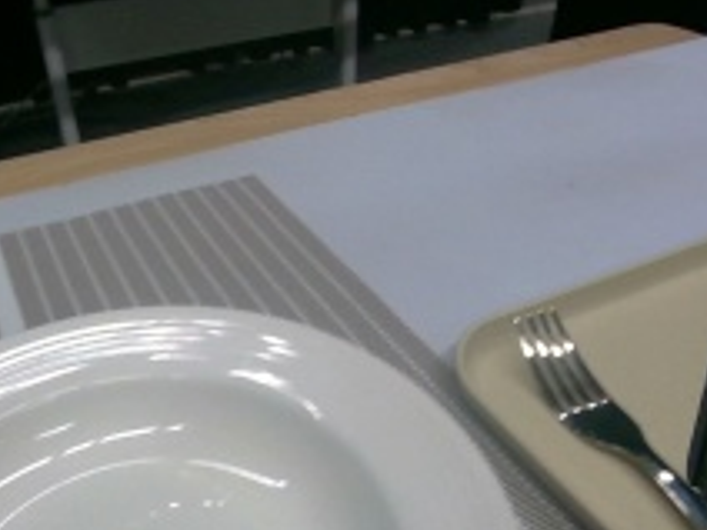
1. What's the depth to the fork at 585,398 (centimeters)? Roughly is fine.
Looks like 28 centimeters.
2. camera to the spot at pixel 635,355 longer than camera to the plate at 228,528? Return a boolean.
true
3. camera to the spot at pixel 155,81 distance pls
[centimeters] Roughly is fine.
Roughly 204 centimeters.
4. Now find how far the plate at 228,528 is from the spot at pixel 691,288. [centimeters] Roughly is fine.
Looks like 24 centimeters.
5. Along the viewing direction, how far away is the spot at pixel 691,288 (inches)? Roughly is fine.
Around 14 inches.
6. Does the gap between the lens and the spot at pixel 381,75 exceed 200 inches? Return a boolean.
false
